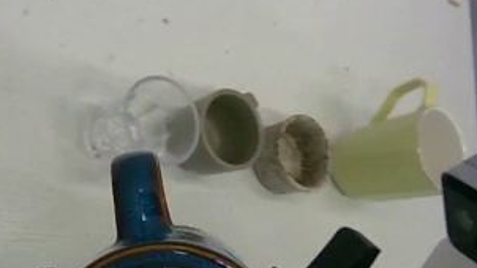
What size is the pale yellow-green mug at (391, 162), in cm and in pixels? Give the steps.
True span ≈ 11.9 cm
Edge pixels: (354, 196), (446, 114)
Span in pixels = √((446 - 354)² + (196 - 114)²) = 123 px
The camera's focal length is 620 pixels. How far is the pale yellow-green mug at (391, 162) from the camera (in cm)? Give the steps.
Depth = focal length · true span / span in pixels = 620 · 11.9 / 123 = 60.0 cm
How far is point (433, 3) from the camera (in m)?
0.826
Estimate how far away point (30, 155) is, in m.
0.442
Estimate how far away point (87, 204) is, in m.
0.465
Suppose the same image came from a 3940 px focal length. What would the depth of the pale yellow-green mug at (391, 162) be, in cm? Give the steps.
Depth = focal length · true span / span in pixels = 3940 · 11.9 / 123 = 381.2 cm
